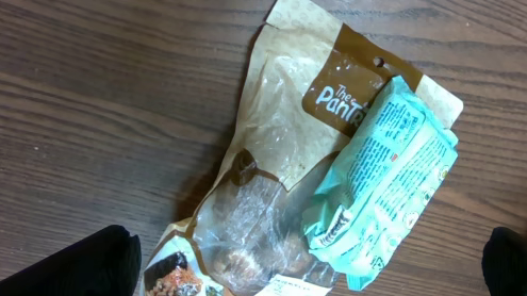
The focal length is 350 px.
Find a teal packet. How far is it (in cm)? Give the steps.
Position in the image: (386, 173)
Edge pixels: (327, 262), (429, 109)
Span in pixels = √((429 - 327)² + (262 - 109)²) = 184 px
True span ≈ 11.6 cm
Distance = focal length · true span / span in pixels = 350 · 11.6 / 184 = 22.1 cm
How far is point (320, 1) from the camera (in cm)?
21.9
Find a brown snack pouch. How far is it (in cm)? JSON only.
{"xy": [320, 70], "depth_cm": 21.3}
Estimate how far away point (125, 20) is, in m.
0.205
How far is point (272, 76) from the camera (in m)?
0.205
